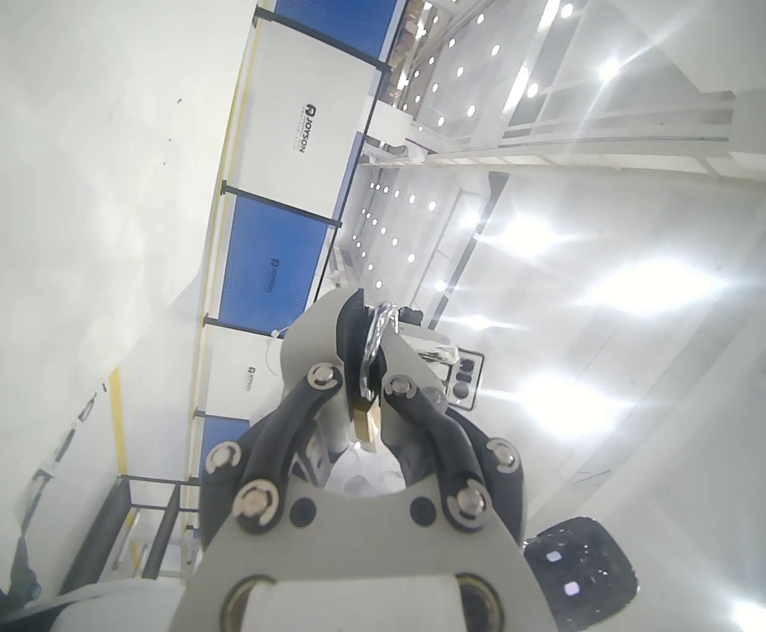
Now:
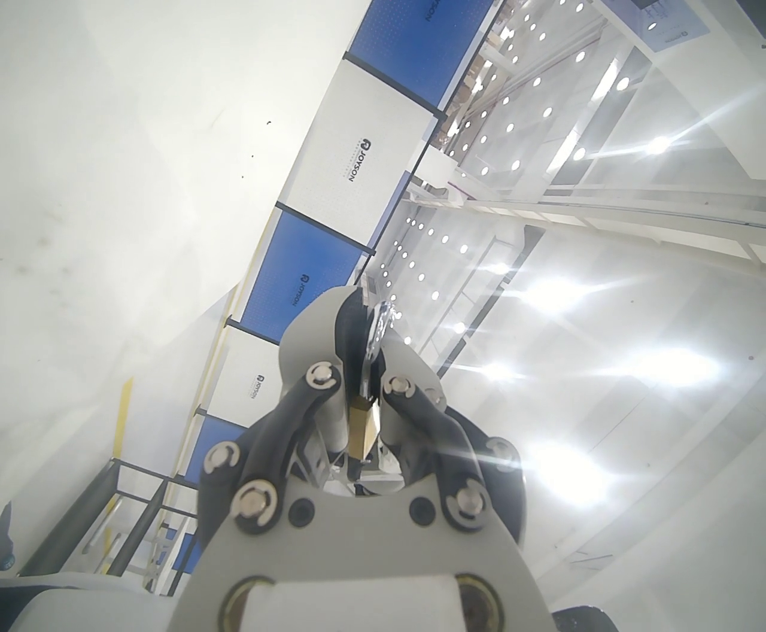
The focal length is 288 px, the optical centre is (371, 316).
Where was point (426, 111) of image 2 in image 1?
[368, 64]
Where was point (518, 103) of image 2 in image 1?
[465, 44]
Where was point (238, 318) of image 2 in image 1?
[215, 315]
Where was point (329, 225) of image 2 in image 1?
[290, 203]
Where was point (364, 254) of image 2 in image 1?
[330, 227]
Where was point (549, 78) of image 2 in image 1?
[493, 14]
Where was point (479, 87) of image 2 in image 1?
[422, 32]
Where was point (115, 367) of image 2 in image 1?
[73, 380]
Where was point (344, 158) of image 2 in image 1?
[290, 128]
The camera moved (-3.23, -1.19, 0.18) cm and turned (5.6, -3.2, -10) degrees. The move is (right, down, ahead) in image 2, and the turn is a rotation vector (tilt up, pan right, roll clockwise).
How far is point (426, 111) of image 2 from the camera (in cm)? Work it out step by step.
Match in image 1: (368, 64)
Lens distortion: too large to triangulate
Depth ~ 273.2 cm
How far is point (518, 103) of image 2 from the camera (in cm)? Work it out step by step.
Match in image 1: (465, 44)
Lens distortion: too large to triangulate
Depth ~ 567.0 cm
